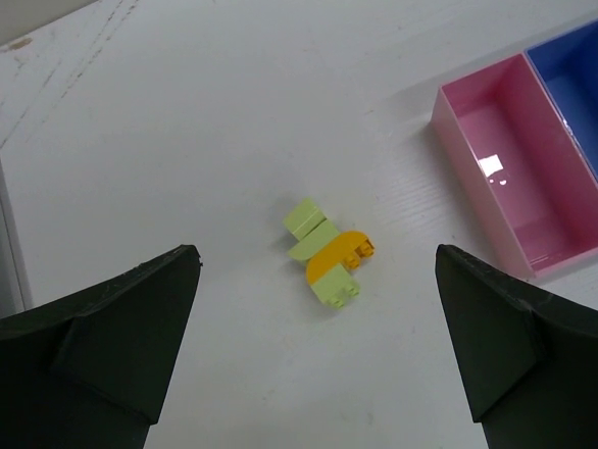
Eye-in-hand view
gripper tip distance to the pink bin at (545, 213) ... 0.29 m
